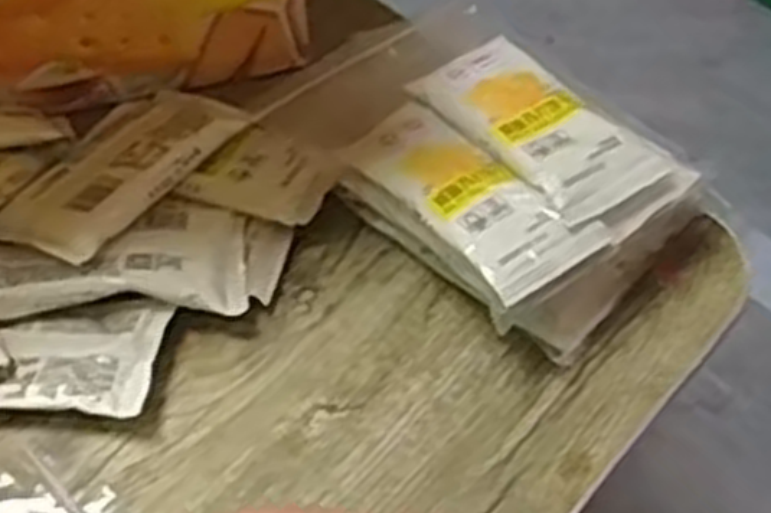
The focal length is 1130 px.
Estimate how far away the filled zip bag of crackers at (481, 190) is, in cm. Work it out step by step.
Edges: (346, 46), (635, 284)
Actual span: about 19.1 cm
Apparent span = sqrt((635 - 346)^2 + (284 - 46)^2) = 374 px
Depth = focal length * actual span / apparent span = 1130 * 19.1 / 374 = 57.7 cm
